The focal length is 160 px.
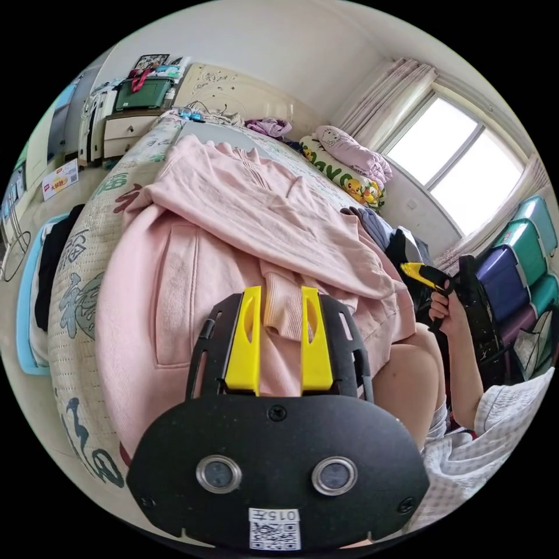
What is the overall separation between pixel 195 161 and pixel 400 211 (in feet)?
6.559

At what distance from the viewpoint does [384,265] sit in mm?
436

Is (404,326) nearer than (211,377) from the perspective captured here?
No

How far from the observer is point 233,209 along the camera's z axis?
9.32 inches

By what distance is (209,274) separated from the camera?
0.527 feet

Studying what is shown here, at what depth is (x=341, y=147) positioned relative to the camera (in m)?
1.140

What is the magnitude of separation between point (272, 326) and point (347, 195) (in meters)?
1.341

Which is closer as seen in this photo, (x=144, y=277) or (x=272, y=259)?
(x=144, y=277)

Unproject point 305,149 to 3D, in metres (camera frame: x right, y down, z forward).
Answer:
(0.256, -1.460, 1.389)

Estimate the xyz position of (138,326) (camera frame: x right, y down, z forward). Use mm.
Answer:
(-108, 31, 92)

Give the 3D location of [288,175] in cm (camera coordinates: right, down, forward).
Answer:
(2.4, -41.6, 54.0)

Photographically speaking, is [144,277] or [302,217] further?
[302,217]

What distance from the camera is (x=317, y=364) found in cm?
6.8

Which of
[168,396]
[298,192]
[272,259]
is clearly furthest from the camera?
[298,192]

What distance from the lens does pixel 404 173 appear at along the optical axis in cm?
127.7

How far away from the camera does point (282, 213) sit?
31.7 centimetres

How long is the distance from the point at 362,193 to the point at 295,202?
1205 mm

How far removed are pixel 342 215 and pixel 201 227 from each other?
0.497 meters

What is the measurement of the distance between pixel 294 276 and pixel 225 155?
1.608ft

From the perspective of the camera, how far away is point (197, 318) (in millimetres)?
127

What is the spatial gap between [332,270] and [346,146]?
62.96 inches

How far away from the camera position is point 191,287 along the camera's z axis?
0.462 ft

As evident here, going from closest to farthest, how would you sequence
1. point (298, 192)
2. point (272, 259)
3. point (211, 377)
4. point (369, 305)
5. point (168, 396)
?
1. point (211, 377)
2. point (168, 396)
3. point (272, 259)
4. point (369, 305)
5. point (298, 192)
